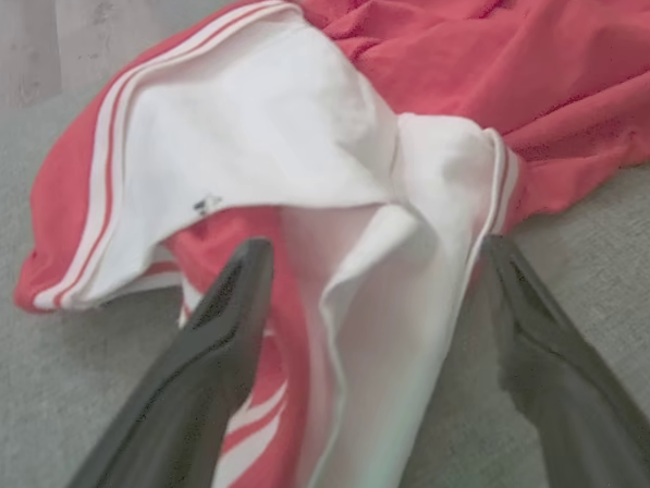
Query: Which one is less deep in the scene, point (586,145) or point (647,3)?
Result: point (586,145)
Query: Taking point (167,406) as the reference, how far behind it is point (270,68) in depth? In millimeters, please. Leave out the unit.
Result: 103
Query: With point (427,483) as zero, what's the depth of point (339,73)? In millimeters, please. Leave out the unit.
Result: 29
Query: the depth at point (553,374)? In millimeters, please. Leave out the unit.
Result: 75
Query: If you measured straight from point (647,3) to point (427,483) with a ruler, what would you get? In millimeters, please. Leave out the unit.
Result: 213
